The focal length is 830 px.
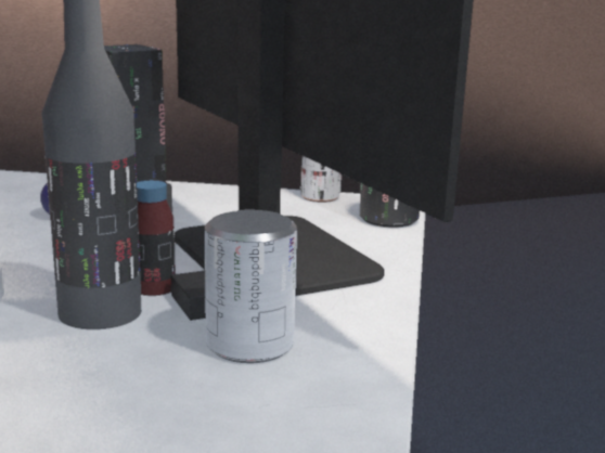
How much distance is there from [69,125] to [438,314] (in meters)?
2.347

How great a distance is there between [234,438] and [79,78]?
312mm

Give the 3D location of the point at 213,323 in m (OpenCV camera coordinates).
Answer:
(-0.072, 0.079, 0.667)

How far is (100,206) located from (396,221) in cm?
42.9

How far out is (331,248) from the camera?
0.909 meters

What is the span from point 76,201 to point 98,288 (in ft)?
0.262

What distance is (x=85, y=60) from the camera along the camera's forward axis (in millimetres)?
665

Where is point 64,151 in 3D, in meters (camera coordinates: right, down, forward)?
(-0.194, -0.062, 0.670)

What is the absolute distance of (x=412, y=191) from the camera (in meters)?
0.645

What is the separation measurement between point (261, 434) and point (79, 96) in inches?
11.99

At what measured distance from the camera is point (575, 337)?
2.741 metres

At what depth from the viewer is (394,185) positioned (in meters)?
0.667

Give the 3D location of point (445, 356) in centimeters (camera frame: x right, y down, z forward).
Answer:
(44.2, 40.2, 258.2)

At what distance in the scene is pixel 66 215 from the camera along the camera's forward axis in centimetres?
68.7

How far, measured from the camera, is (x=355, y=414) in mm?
598

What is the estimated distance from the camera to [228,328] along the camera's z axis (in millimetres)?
657

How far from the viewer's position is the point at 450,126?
0.594 meters
